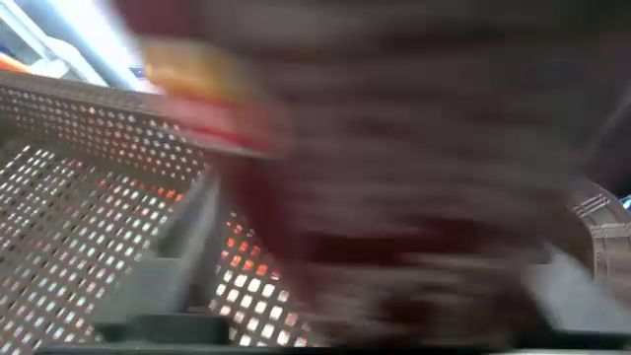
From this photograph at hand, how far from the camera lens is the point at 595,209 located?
0.127 meters

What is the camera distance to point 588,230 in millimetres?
127

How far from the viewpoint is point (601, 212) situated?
125mm
